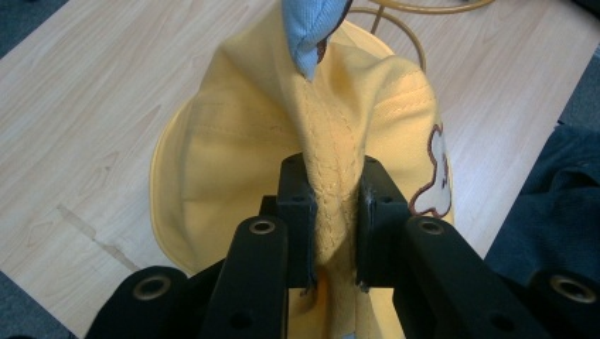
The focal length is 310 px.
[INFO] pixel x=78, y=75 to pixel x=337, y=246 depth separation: 28.3 centimeters
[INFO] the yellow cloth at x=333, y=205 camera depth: 8.8 centimeters
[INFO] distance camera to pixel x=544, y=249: 36.7 centimeters
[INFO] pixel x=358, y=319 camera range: 8.8 centimeters
